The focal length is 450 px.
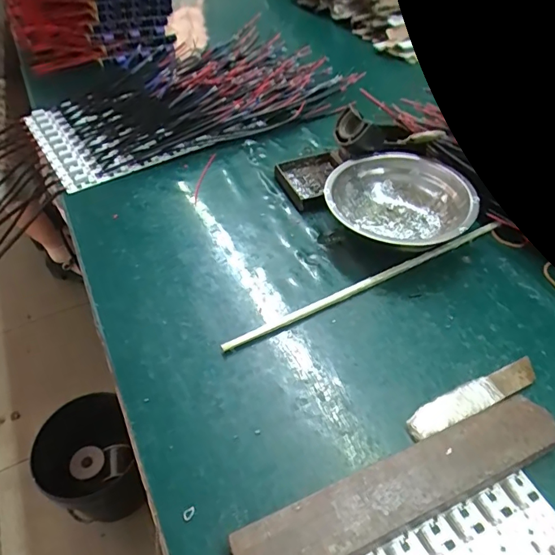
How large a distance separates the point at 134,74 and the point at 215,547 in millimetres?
501

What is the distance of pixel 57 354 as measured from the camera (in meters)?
1.085

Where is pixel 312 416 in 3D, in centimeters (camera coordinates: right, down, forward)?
(2.3, 9.1, 29.6)

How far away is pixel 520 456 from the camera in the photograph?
259 millimetres

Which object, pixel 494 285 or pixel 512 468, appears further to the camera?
pixel 494 285

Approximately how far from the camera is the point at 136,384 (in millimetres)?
314

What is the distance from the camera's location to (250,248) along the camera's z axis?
0.406m

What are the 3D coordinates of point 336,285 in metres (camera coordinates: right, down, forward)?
(0.049, 0.006, 0.374)

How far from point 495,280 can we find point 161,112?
1.257 feet

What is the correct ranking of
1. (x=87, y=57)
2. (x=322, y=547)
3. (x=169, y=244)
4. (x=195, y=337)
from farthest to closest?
1. (x=87, y=57)
2. (x=169, y=244)
3. (x=195, y=337)
4. (x=322, y=547)

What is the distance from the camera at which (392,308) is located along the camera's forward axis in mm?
357

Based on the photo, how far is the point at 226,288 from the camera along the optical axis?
0.373 m

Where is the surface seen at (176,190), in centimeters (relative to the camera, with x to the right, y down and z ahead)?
(-10.3, -8.8, 46.0)

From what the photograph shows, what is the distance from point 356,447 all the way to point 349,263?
0.160 m

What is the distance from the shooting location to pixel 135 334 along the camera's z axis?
1.119 ft

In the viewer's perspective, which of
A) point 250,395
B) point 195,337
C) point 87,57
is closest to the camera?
point 250,395

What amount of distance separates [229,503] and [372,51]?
2.173 feet

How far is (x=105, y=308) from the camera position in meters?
0.357

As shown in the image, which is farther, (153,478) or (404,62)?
(404,62)

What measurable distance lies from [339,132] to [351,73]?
19.6 cm

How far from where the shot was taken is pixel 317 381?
1.032ft

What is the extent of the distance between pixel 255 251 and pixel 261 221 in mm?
41
